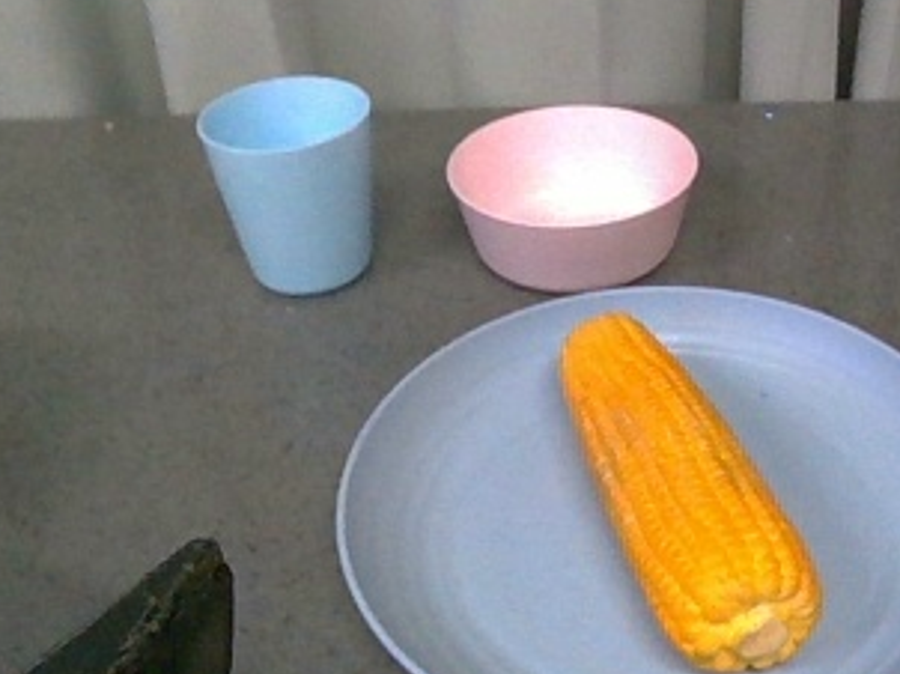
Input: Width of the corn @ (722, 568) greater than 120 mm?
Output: no
